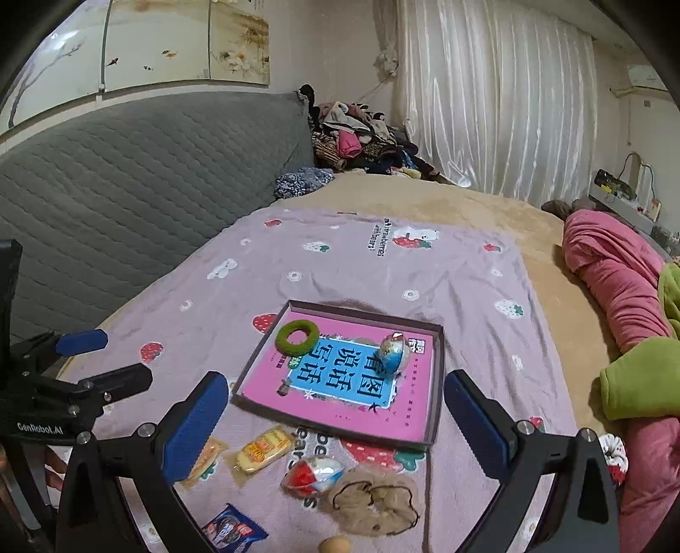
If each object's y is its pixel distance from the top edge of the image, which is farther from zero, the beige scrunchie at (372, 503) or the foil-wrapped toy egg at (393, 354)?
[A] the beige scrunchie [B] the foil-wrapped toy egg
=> A
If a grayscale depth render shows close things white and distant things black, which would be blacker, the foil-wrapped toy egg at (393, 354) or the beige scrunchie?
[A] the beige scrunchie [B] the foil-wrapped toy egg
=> B
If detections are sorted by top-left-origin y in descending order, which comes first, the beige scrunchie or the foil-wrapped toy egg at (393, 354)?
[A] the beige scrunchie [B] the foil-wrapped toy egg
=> A
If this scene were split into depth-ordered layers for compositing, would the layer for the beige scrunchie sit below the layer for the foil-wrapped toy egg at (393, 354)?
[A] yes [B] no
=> B
